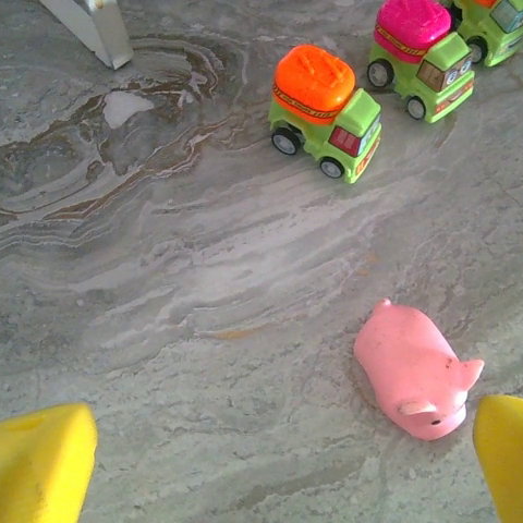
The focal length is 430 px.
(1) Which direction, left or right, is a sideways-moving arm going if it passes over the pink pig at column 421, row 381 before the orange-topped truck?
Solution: left
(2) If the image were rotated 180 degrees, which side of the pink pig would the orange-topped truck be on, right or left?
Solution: right
